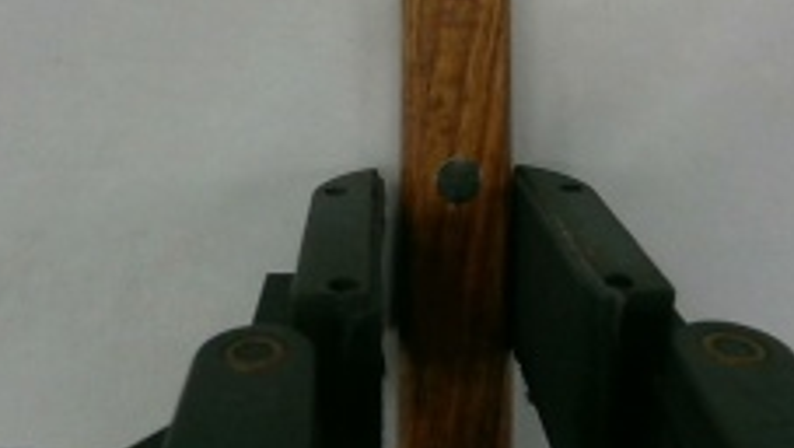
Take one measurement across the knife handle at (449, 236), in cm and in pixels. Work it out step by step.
Real span ~ 1.2 cm
Endpoints: (403, 236), (505, 236)
Span in pixels = 505 - 403 = 102 px
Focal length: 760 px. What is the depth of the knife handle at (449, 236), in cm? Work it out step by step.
Distance = focal length * real span / span in pixels = 760 * 1.2 / 102 = 8.9 cm
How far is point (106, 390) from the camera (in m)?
0.11
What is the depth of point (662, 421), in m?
0.07
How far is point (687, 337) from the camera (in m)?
0.07
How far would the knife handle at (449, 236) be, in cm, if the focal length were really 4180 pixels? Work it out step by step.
Distance = focal length * real span / span in pixels = 4180 * 1.2 / 102 = 49.2 cm
